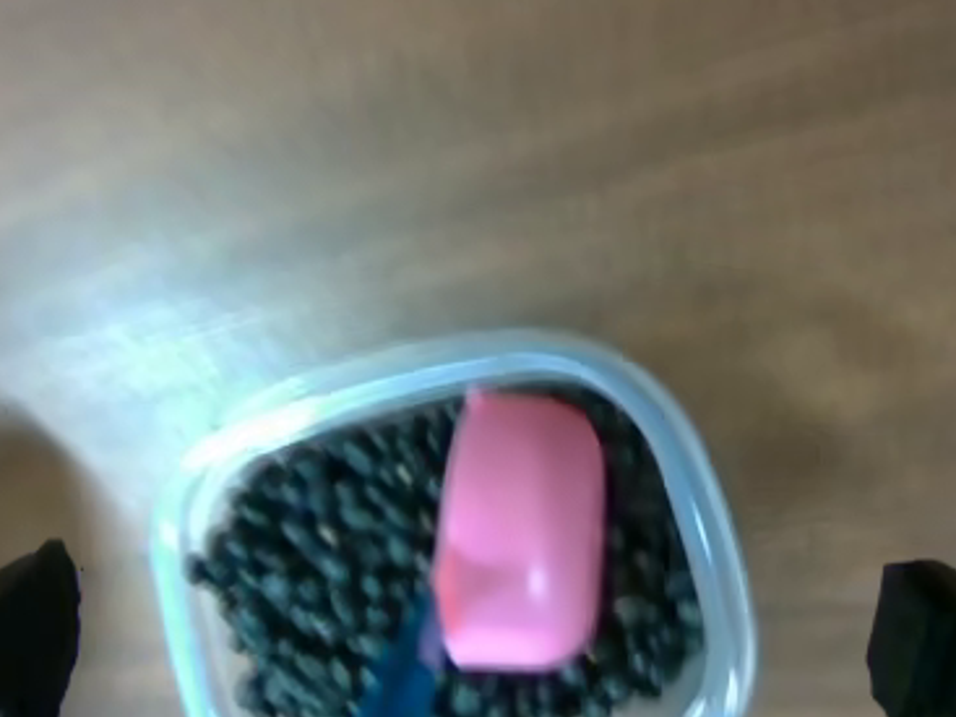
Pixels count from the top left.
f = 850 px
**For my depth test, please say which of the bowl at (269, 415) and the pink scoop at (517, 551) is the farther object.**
Farther: the bowl

